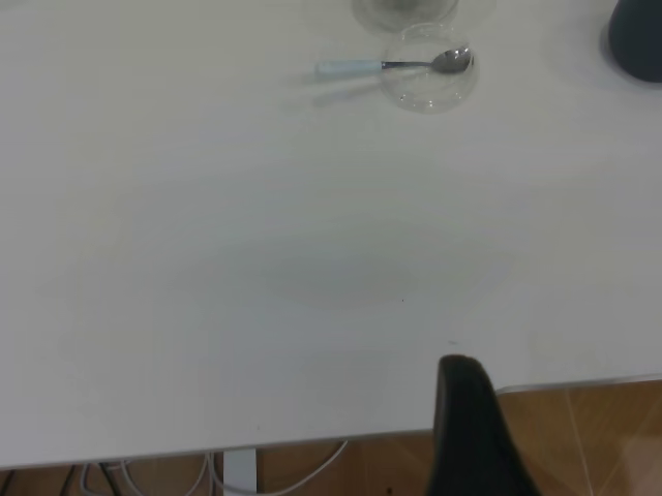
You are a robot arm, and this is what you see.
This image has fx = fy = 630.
How far off is point 130,412 from whoever took this picture? Tell me briefly. Around 45.8 centimeters.
Is the separation between point 530,252 and the camera under 25 centimeters? (Y/N) N
At what distance from the camera does point 312,345 appear? Tell me briefly. Depth: 47.1 centimeters.
Estimate how far from the lens point 55,337 is. Tell me briefly. Close to 48.6 centimeters.
how far apart point 55,337 and point 530,252
Tell me briefly. Looks like 37.0 centimeters.
Report the point-to-point distance between point 300,138 and point 130,412. Tell me briefly. Roughly 26.3 centimeters.
